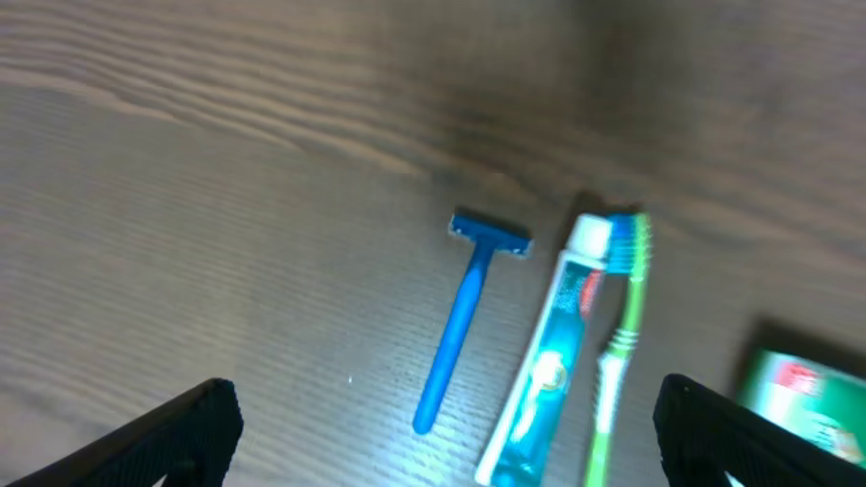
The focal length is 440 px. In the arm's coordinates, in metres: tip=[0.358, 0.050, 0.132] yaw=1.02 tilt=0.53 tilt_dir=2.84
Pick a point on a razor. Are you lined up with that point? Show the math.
Razor: at (466, 325)
Spot straight below the gripper: (469, 323)
Gap right in the image ≈ -0.002 m
Gap up in the image ≈ 0.000 m
Image right, in the arm's axes = (cos(yaw), sin(yaw)) = (cos(1.02), sin(1.02)) = (0.523, 0.852)
Image up, in the arm's axes = (-sin(yaw), cos(yaw)) = (-0.852, 0.523)
Move = gap right × image right + gap up × image up = -0.002 × (0.523, 0.852) + 0.000 × (-0.852, 0.523) = (-0.001, -0.002) m
Target = tip + move = (0.358, 0.050) + (-0.001, -0.002) = (0.357, 0.048) m
Length of the move = √((-0.001)² + (-0.002)²) = 0.002 m
Lined up (within 0.02 m)? 0.002 < 0.02, so yes
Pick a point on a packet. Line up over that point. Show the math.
Packet: at (808, 397)
Spot straight below the gripper: (469, 323)
Gap right in the image ≈ 0.143 m
Gap up in the image ≈ -0.023 m
Image right, in the arm's axes = (cos(yaw), sin(yaw)) = (cos(1.02), sin(1.02)) = (0.523, 0.852)
Image up, in the arm's axes = (-sin(yaw), cos(yaw)) = (-0.852, 0.523)
Move = gap right × image right + gap up × image up = 0.143 × (0.523, 0.852) + (-0.023) × (-0.852, 0.523) = (0.094, 0.110) m
Target = tip + move = (0.358, 0.050) + (0.094, 0.110) = (0.452, 0.160) m
Length of the move = √(0.094² + 0.110²) = 0.145 m
Lined up before moving (within 0.02 m)? 0.145 ≥ 0.02, so no
